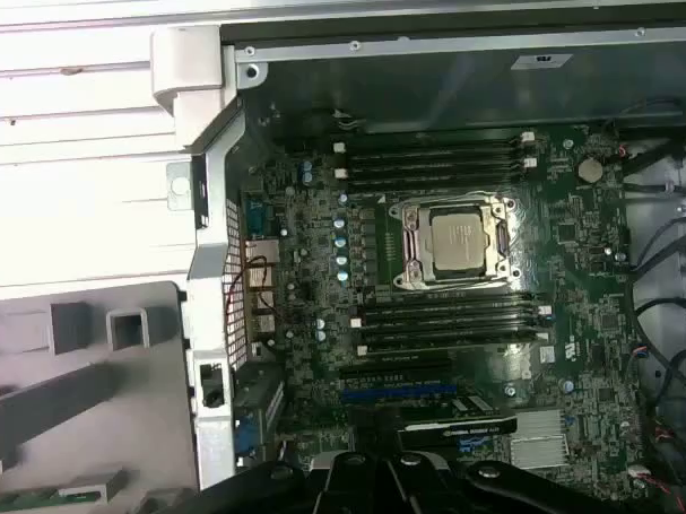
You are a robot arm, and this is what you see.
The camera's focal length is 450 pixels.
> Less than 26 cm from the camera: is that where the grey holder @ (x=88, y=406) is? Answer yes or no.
No.
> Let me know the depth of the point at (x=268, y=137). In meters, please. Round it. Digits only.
0.30
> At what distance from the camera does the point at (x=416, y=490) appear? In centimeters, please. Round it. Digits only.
10
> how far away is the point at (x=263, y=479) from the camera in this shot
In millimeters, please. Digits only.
107
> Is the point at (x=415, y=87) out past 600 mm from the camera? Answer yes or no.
No.
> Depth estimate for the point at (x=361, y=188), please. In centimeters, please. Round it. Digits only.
36
